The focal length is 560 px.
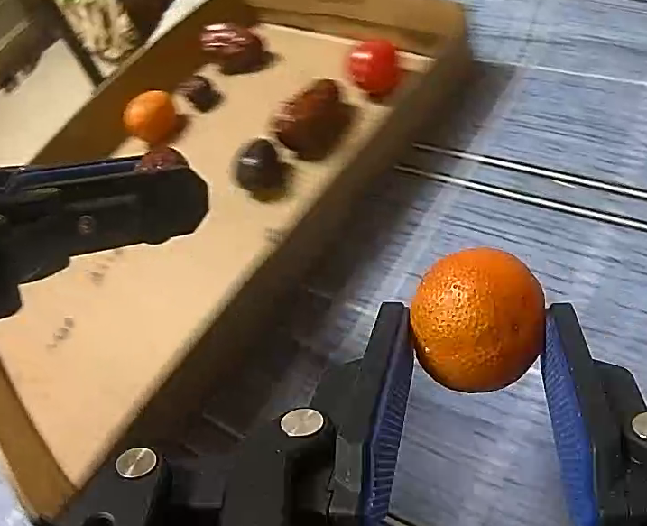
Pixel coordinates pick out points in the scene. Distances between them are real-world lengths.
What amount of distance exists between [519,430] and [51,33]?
11.028 feet

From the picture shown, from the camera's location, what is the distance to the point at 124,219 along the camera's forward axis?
5.68 inches

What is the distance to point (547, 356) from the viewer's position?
108 millimetres

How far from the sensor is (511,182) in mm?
223

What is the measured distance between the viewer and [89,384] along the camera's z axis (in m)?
0.241

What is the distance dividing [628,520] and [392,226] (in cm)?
17.9

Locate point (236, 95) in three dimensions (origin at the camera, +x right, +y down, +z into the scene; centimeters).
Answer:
(-5.5, -9.8, 32.4)

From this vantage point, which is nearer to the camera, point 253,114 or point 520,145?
point 520,145

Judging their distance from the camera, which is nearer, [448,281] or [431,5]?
[448,281]

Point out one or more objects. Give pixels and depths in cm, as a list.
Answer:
- orange (477,320): 10.8 cm
- tray (50,422): 23.8 cm

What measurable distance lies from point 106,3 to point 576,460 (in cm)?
214.7

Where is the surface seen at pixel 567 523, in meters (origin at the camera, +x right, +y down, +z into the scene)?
(0.068, 0.083, 0.146)

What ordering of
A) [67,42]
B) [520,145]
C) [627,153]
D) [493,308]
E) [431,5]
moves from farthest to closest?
[67,42], [431,5], [520,145], [627,153], [493,308]

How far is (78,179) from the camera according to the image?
136 mm

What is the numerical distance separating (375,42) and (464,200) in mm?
99

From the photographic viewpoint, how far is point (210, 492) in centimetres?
8.0

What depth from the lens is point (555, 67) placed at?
0.817 ft

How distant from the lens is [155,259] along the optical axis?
26.8 cm
